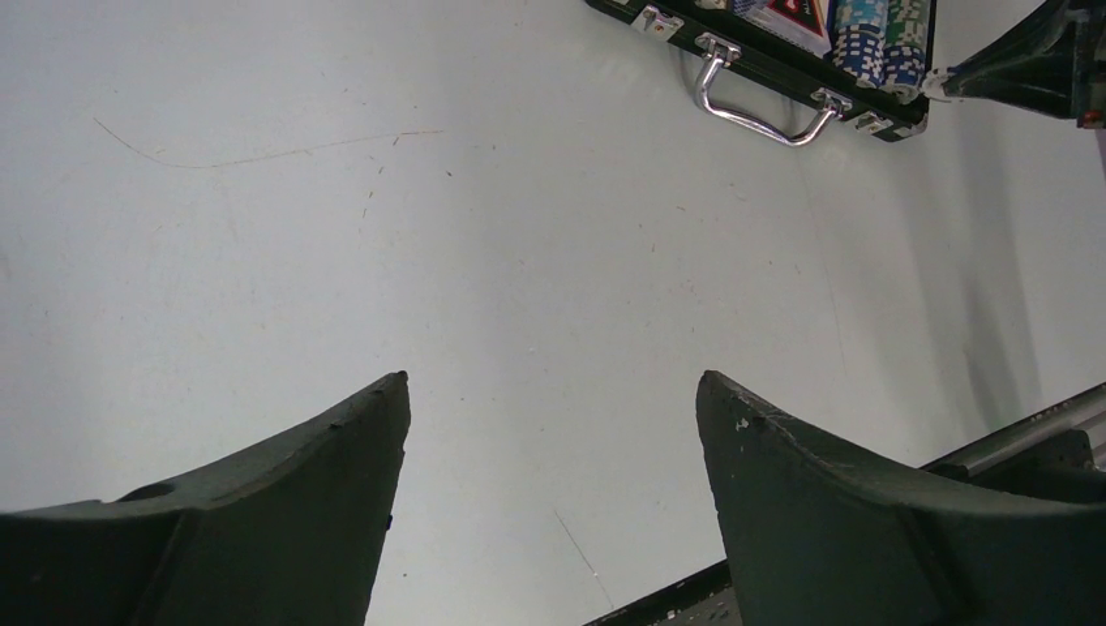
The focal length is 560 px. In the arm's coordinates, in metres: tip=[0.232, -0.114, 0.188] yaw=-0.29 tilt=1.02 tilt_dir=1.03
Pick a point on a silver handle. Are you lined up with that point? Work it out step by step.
Silver handle: at (724, 52)
Going straight down, the gripper lands at: (436, 378)
Error right in the image ≈ 0.181 m
Error up in the image ≈ 0.215 m
Image right, in the arm's axes = (cos(yaw), sin(yaw)) = (cos(-0.29), sin(-0.29)) = (0.958, -0.286)
Image up, in the arm's axes = (-sin(yaw), cos(yaw)) = (0.286, 0.958)
Move = error right × image right + error up × image up = 0.181 × (0.958, -0.286) + 0.215 × (0.286, 0.958) = (0.235, 0.154) m
Target = tip + move = (0.232, -0.114) + (0.235, 0.154) = (0.467, 0.040) m
Distance to move = √(0.235² + 0.154²) = 0.281 m
Lined up (within 0.02 m)? 0.281 ≥ 0.02, so no
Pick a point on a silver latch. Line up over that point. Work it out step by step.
Silver latch: at (657, 25)
Going straight down, the gripper lands at: (436, 378)
Error right in the image ≈ 0.135 m
Error up in the image ≈ 0.229 m
Image right, in the arm's axes = (cos(yaw), sin(yaw)) = (cos(-0.29), sin(-0.29)) = (0.958, -0.286)
Image up, in the arm's axes = (-sin(yaw), cos(yaw)) = (0.286, 0.958)
Move = error right × image right + error up × image up = 0.135 × (0.958, -0.286) + 0.229 × (0.286, 0.958) = (0.195, 0.181) m
Target = tip + move = (0.232, -0.114) + (0.195, 0.181) = (0.427, 0.067) m
Distance to move = √(0.195² + 0.181²) = 0.266 m
Lined up to begin with (within 0.02 m)? 0.266 ≥ 0.02, so no
